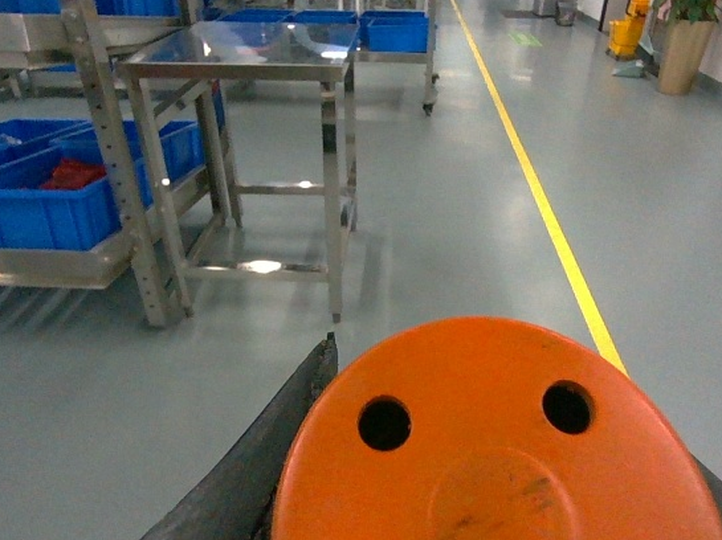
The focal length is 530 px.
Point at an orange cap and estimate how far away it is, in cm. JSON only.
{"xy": [498, 440], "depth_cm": 7.3}
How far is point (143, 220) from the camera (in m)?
1.451
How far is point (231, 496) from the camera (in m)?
0.071
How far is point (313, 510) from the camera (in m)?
0.070
